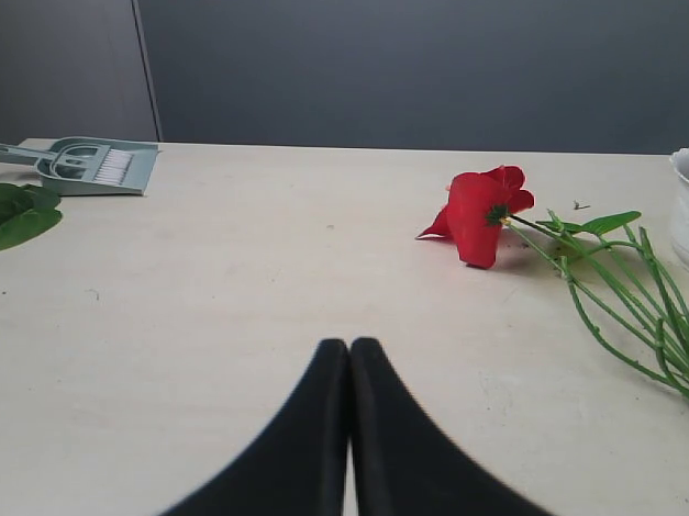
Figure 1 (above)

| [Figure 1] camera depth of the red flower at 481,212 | 43.2 centimeters. |
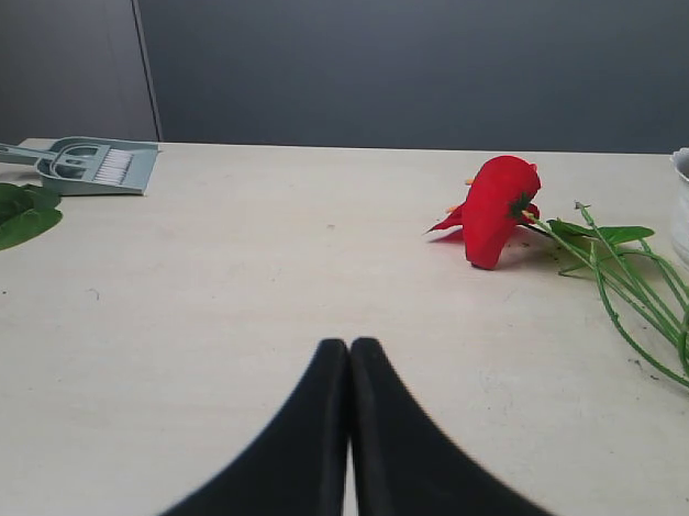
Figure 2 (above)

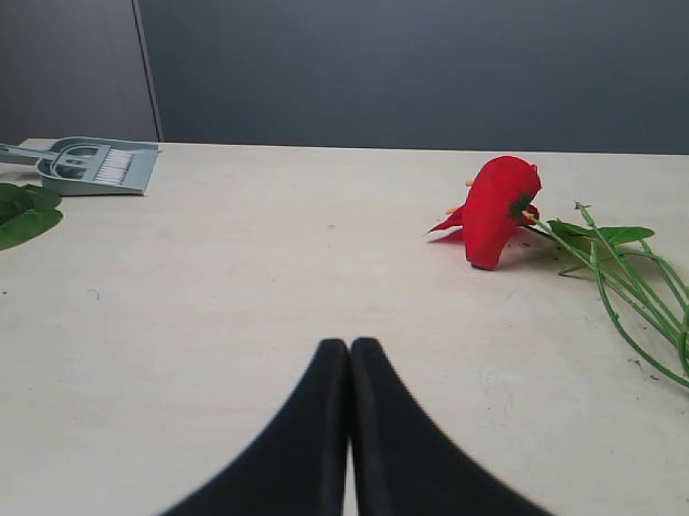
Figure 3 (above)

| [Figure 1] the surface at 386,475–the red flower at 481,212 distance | 38.4 centimeters. |
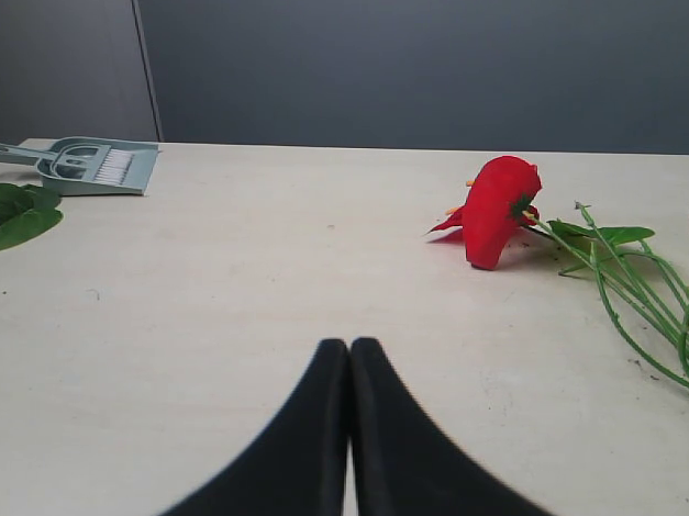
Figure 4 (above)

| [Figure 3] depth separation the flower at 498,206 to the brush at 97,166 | 16.0 centimeters. |
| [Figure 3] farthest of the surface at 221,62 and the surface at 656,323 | The surface at 221,62. |
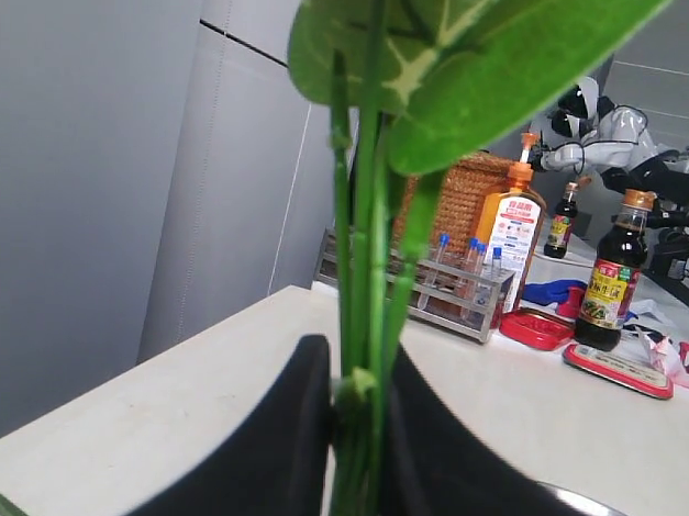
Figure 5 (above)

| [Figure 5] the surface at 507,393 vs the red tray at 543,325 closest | The surface at 507,393. |
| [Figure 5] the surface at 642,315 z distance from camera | 115.9 centimeters. |
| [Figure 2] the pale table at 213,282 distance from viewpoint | 43.3 centimeters. |
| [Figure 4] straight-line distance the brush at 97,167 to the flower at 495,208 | 41.7 centimeters. |
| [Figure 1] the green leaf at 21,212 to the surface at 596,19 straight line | 77.1 centimeters. |
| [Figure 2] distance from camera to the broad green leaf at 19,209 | 50.7 centimeters. |
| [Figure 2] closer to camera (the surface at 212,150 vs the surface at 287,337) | The surface at 287,337. |
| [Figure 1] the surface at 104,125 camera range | 93.7 centimeters. |
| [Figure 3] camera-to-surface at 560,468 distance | 30.2 centimeters. |
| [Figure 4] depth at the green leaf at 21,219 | 49.9 centimeters. |
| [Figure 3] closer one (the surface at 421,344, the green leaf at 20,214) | The surface at 421,344. |
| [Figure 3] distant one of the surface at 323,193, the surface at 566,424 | The surface at 323,193. |
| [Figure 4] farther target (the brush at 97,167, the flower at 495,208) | The brush. |
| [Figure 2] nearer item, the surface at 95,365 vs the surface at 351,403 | The surface at 351,403. |
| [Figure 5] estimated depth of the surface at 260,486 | 6.6 centimeters. |
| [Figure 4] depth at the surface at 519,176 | 40.8 centimeters. |
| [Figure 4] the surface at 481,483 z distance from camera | 6.7 centimeters. |
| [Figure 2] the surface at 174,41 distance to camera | 84.7 centimeters. |
